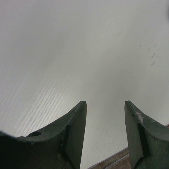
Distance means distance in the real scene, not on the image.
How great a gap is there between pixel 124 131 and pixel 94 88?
0.098 meters

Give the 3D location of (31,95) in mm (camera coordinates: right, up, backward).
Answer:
(-89, -18, -274)

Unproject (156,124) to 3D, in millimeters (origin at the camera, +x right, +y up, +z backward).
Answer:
(42, -24, -85)

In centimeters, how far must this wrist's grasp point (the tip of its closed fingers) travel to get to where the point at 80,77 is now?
13.7

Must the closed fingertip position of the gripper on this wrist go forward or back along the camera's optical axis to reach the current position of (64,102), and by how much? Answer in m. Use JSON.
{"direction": "forward", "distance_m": 0.128}

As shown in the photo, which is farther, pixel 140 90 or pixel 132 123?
pixel 140 90

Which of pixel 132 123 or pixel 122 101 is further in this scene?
pixel 122 101

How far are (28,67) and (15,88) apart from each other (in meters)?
0.040

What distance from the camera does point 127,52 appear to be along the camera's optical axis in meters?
0.284

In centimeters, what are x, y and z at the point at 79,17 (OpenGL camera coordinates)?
(-0.7, 12.4, -28.2)

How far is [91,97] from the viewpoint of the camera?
278 mm

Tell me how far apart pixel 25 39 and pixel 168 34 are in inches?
10.70

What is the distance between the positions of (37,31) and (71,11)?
7.1 centimetres

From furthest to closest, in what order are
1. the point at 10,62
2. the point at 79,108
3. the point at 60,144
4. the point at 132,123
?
the point at 10,62, the point at 79,108, the point at 132,123, the point at 60,144

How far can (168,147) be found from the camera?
0.134 feet

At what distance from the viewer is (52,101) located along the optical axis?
0.903ft

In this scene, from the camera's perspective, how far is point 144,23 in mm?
287

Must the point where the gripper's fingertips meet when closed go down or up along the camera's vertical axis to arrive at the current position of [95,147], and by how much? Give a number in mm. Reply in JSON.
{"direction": "down", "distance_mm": 94}

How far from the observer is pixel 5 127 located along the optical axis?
0.888ft

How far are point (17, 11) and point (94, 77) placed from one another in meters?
0.174

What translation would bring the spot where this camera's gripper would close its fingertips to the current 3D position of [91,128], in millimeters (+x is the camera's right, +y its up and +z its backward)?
(-7, -60, -128)

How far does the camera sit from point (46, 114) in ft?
0.898

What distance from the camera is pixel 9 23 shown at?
277 millimetres

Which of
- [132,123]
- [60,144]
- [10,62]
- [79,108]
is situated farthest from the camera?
[10,62]

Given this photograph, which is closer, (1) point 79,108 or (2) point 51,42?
(1) point 79,108

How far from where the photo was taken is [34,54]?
27.7 cm

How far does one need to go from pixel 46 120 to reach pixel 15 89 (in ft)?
0.241
